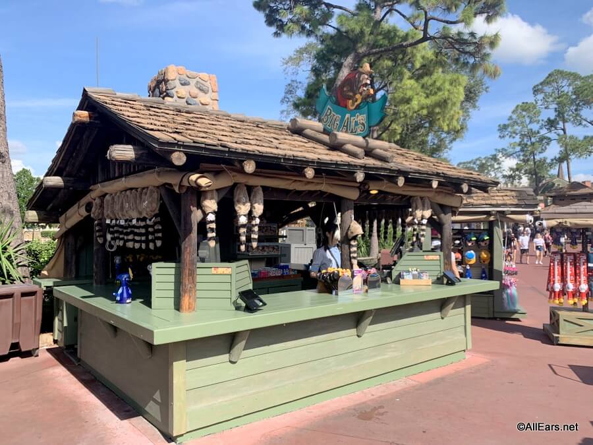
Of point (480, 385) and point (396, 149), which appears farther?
point (396, 149)

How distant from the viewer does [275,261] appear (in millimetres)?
8945

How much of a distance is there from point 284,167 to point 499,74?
45.5 ft

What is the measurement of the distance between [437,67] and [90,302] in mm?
15655

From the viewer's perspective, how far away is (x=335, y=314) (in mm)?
5055

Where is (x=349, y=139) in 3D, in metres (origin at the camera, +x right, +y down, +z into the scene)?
(0.77, -1.20, 6.35)

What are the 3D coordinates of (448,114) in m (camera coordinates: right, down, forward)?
(5.79, -4.12, 16.78)

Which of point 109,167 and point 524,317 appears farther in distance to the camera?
point 524,317

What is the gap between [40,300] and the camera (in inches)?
274

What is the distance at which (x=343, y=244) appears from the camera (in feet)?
20.8

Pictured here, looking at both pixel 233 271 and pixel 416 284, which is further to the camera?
pixel 416 284

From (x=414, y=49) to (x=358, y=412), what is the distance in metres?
15.3

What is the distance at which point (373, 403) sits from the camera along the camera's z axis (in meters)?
5.22

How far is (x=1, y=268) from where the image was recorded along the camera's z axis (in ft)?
26.1

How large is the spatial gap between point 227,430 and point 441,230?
5181mm

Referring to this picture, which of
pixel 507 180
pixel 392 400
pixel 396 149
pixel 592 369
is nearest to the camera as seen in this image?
pixel 392 400

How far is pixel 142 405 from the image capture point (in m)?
4.69

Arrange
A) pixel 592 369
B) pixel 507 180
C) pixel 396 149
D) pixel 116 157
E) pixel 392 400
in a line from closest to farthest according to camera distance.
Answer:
pixel 116 157, pixel 392 400, pixel 592 369, pixel 396 149, pixel 507 180

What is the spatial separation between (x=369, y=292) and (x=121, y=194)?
142 inches

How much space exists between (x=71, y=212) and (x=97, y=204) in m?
1.45

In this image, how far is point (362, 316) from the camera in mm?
5562

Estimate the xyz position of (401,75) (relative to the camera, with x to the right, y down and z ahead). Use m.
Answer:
(4.05, -5.66, 16.95)

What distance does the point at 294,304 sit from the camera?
511 centimetres
